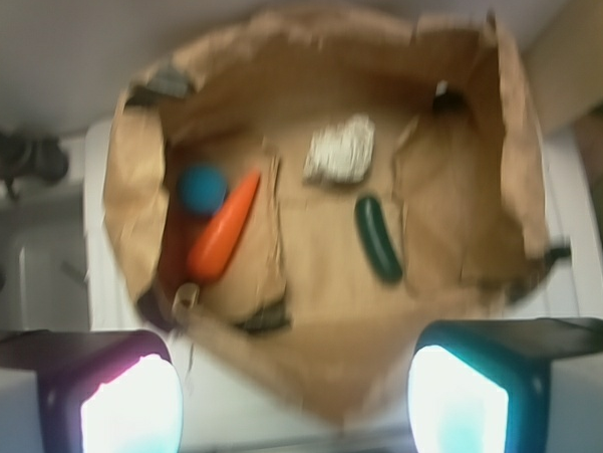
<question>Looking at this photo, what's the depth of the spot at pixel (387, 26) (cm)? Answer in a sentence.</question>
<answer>The z-distance from the camera to the spot at pixel (387, 26) is 19.7 cm.</answer>
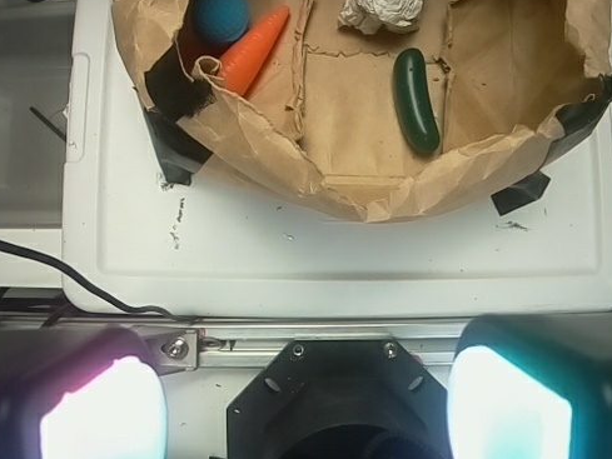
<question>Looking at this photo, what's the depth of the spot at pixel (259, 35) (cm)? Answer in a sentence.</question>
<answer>The z-distance from the camera to the spot at pixel (259, 35) is 27.3 cm.</answer>
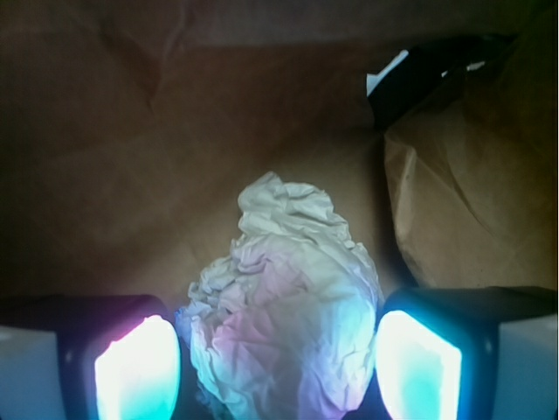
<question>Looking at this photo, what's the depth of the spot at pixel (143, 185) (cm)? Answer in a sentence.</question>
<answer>The z-distance from the camera to the spot at pixel (143, 185) is 7.4 cm.</answer>
